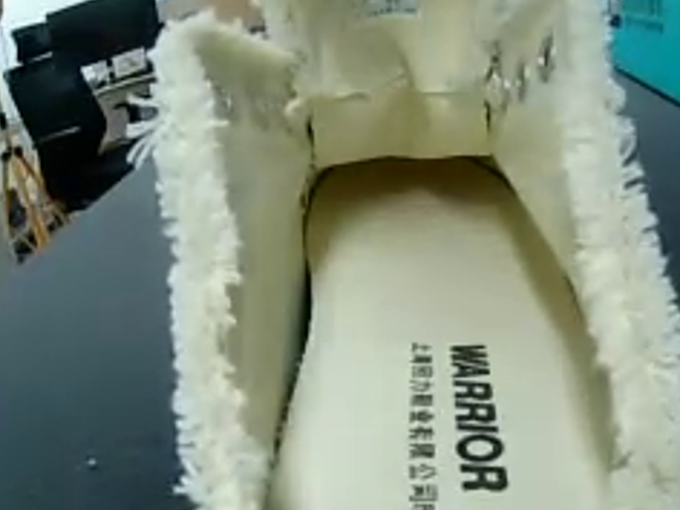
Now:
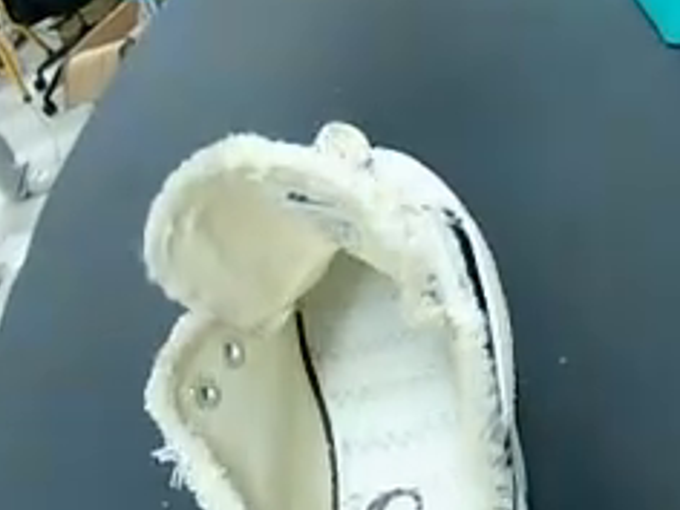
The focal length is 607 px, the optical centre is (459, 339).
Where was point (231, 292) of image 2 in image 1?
[275, 7]
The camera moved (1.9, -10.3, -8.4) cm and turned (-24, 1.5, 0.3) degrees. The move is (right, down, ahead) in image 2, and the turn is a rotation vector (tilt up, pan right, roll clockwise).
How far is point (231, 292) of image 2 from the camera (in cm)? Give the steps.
Same point in image 1: (275, 7)
Lens distortion: too large to triangulate
Depth by eye ~ 15.9 cm
